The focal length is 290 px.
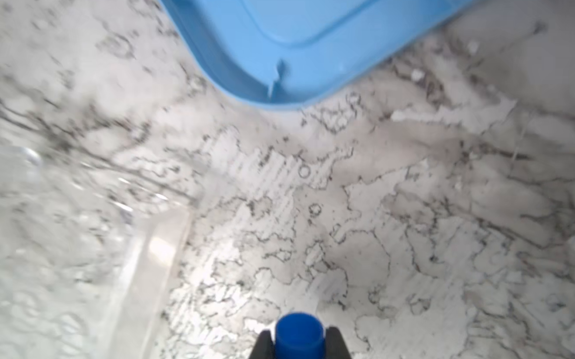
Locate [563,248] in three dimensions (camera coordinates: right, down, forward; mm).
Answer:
(110, 26, 114)

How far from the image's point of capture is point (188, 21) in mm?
117

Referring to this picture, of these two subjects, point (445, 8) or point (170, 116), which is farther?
point (170, 116)

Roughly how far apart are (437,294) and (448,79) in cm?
8.2

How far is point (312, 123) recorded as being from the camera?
0.12m

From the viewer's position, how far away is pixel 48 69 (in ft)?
0.44

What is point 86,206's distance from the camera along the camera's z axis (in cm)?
13.5

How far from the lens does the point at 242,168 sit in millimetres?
127

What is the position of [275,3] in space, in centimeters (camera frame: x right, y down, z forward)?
(-0.5, -6.5, 11.7)

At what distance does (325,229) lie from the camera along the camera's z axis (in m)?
0.12

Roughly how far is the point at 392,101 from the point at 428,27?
2.8 cm

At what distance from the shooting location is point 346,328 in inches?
4.90

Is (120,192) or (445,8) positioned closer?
(445,8)

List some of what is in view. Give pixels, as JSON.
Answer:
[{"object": "clear plastic rack", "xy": [22, 247]}]

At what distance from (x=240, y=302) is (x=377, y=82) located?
0.347ft

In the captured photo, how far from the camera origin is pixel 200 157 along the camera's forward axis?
0.13 meters
